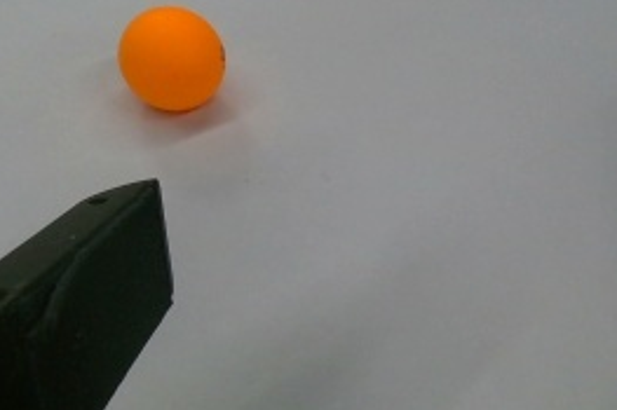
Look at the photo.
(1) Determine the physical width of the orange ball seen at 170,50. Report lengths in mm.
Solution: Maybe 39 mm.
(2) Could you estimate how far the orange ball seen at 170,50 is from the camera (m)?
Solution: Approximately 0.190 m.
